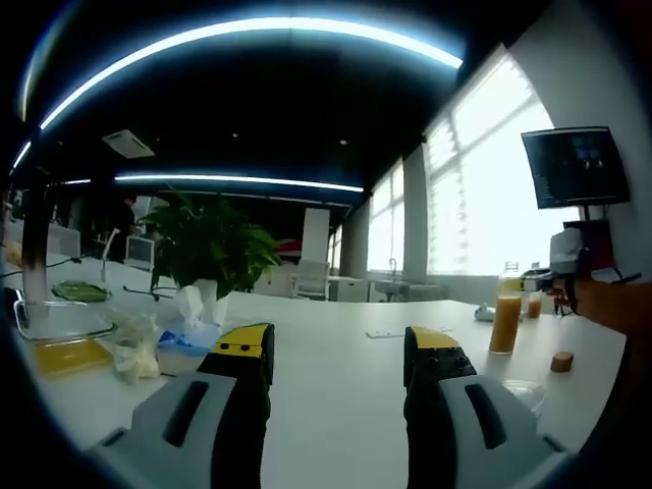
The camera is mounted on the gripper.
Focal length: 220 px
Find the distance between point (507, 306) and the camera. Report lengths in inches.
12.9 in

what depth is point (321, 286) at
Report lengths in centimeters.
299.3 cm

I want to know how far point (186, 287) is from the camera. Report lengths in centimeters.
25.5 cm

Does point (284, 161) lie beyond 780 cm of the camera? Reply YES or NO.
NO

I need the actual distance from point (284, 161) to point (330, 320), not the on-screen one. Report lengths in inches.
133.1 in

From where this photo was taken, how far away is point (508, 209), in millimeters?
1181 mm

